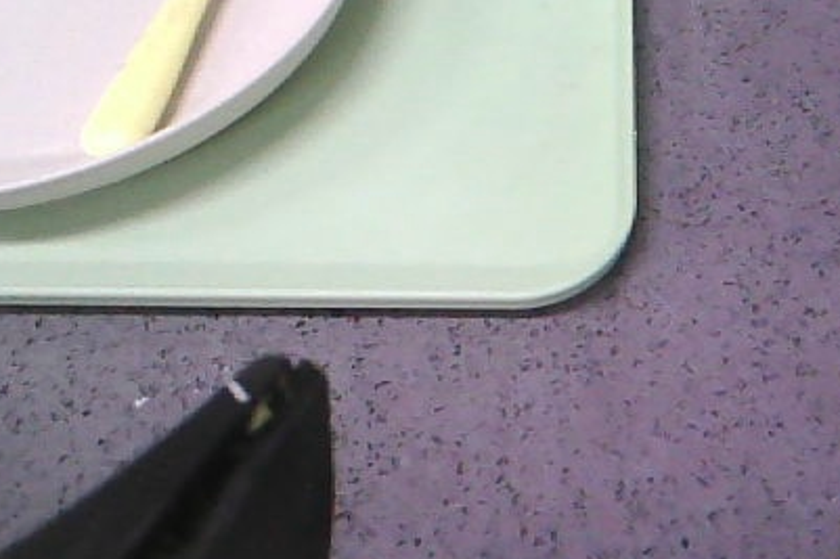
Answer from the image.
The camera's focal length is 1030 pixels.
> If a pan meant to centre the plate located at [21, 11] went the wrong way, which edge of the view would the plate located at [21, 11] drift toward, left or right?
left
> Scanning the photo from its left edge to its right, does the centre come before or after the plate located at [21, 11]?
after
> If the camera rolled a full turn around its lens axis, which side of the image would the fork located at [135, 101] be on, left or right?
left
